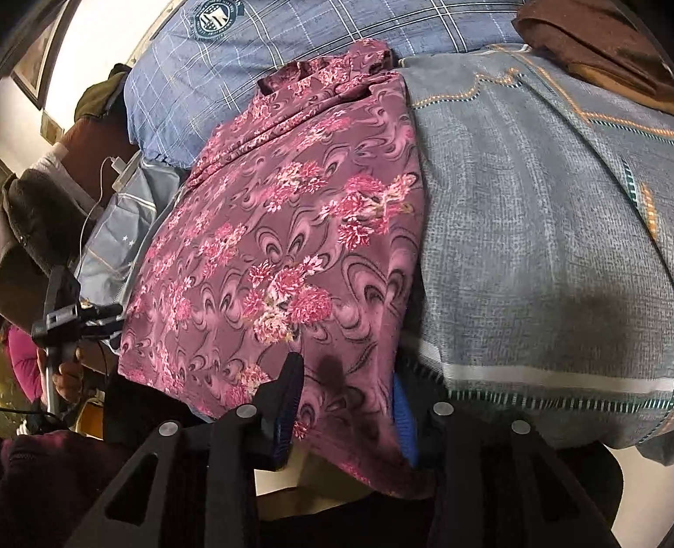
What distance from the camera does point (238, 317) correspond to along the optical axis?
0.622ft

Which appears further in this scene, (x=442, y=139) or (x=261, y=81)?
(x=261, y=81)

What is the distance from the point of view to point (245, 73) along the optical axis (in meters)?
0.425

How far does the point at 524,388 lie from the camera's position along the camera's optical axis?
0.276 ft

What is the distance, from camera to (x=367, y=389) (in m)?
0.119

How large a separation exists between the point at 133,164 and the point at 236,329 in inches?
34.64

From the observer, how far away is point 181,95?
490 mm

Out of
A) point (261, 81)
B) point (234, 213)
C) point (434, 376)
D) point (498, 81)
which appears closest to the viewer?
point (434, 376)

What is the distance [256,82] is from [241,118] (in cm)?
8.6

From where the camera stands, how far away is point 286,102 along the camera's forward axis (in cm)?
38.4

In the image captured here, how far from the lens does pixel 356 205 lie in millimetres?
164

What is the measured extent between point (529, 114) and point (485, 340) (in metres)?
0.162

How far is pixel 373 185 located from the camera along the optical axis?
0.165m

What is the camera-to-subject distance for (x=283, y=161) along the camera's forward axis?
0.819ft

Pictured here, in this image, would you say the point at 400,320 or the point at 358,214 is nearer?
the point at 400,320

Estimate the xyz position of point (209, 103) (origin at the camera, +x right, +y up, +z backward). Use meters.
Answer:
(-0.299, 0.406, -0.493)

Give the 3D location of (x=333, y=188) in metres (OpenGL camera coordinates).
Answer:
(-0.002, 0.061, -0.185)

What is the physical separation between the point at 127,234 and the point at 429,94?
69.4 centimetres

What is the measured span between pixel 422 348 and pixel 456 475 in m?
0.073

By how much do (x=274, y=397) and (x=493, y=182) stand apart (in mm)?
149

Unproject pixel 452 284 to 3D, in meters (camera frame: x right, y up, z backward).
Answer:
(0.051, -0.004, -0.113)

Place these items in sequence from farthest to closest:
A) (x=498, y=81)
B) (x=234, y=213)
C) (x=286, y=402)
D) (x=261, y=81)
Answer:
(x=261, y=81)
(x=234, y=213)
(x=498, y=81)
(x=286, y=402)

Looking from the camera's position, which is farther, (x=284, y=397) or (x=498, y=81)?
(x=498, y=81)
